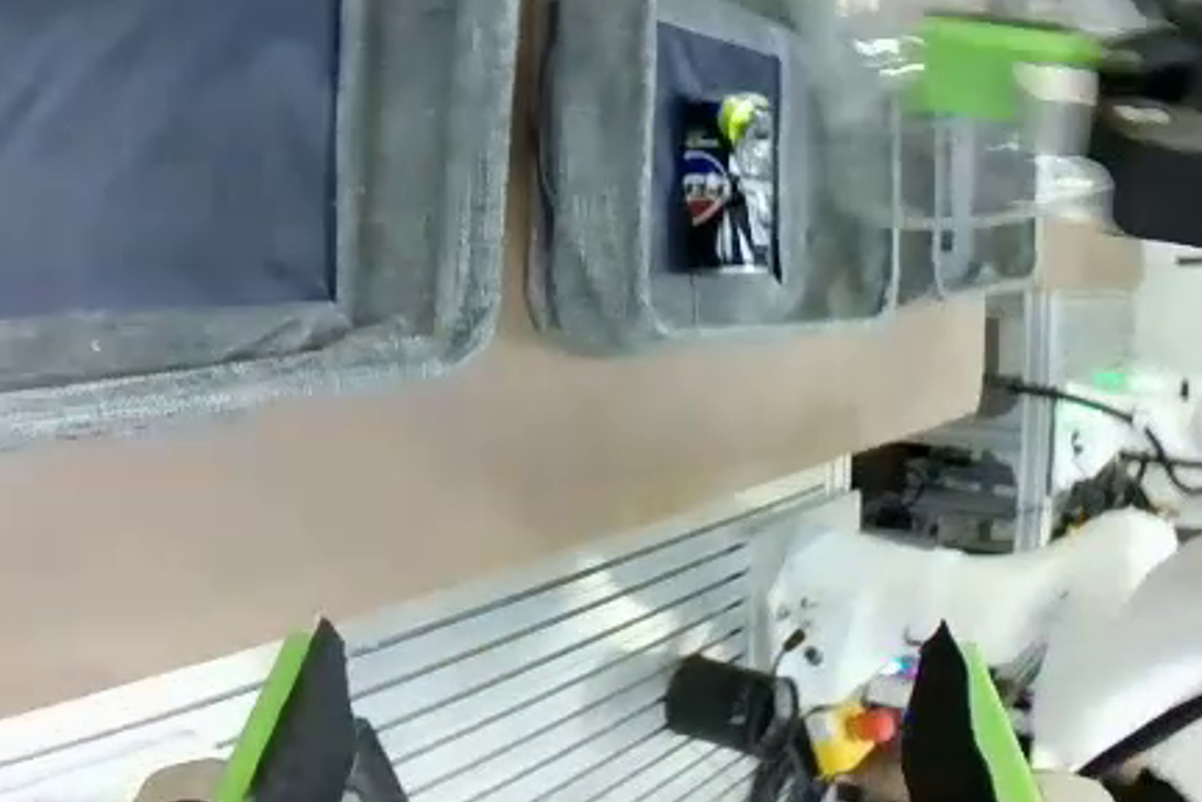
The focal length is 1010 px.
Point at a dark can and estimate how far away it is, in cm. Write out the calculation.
Location: (724, 132)
Edges: (726, 96), (729, 271)
Apparent size = √((729 - 726)² + (271 - 96)²) = 175 px
Real size ≈ 10.5 cm
Distance from the camera = focal length · real size / apparent size = 1010 · 10.5 / 175 = 60.6 cm
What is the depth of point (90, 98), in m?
0.334
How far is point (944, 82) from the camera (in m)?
0.192
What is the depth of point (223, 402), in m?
0.326
